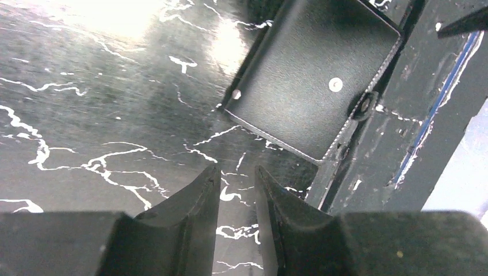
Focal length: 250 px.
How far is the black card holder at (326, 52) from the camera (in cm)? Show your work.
Physical size ≈ 7.5 cm
Edge pixels: (263, 39), (360, 96)
Size in the image = √((360 − 263)² + (96 − 39)²) = 113 px
Depth = focal length × physical size / size in the image = 250 × 7.5 / 113 = 16.6 cm
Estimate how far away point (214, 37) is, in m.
0.157
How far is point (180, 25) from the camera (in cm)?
15.0
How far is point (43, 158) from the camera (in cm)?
15.6
